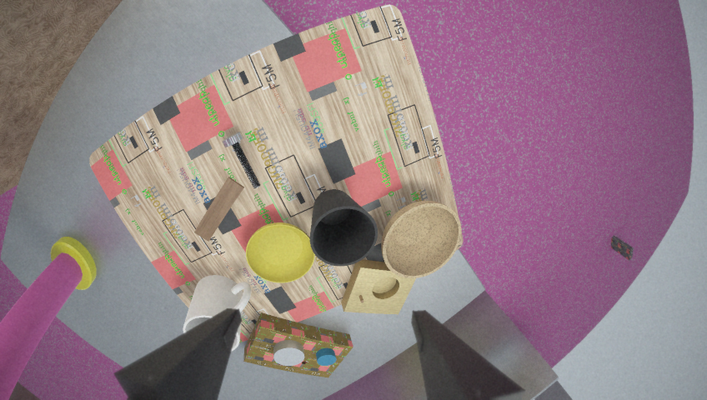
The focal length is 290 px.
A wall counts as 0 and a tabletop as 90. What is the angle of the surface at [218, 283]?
Approx. 0°

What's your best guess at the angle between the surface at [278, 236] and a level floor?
Approx. 0°

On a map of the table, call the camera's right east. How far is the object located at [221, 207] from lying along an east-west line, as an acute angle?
Approx. 49°

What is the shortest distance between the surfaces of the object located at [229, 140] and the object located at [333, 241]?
Approx. 3 inches

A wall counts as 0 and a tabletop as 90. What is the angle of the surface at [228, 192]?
Approx. 90°

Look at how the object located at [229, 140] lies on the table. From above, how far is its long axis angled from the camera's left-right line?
Approx. 69°

